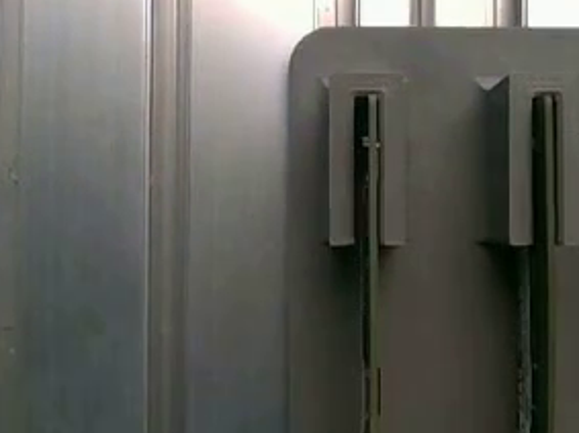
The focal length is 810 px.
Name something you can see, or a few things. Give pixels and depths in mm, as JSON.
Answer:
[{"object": "ram", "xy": [367, 305], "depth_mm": 165}, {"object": "grey holder", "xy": [449, 387], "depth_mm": 180}]

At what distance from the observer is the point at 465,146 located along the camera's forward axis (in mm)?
181

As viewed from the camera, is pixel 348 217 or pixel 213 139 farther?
pixel 213 139

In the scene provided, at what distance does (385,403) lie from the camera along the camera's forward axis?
181mm

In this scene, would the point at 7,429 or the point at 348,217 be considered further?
the point at 7,429

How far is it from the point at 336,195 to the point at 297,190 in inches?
1.00

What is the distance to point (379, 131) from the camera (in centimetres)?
16.1

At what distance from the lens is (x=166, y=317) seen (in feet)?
0.634

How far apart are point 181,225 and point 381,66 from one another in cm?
6.0

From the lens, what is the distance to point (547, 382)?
6.35 inches

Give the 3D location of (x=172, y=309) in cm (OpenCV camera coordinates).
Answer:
(-2.7, 2.2, 19.3)

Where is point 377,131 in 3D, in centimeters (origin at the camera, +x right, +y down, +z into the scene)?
(1.8, -1.7, 16.1)

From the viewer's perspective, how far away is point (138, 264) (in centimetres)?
19.3

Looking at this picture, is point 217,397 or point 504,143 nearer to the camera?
point 504,143

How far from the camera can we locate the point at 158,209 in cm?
19.4

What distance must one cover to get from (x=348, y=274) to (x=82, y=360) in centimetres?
6.7

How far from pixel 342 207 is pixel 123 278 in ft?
0.203

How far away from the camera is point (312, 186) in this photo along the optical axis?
0.605 ft
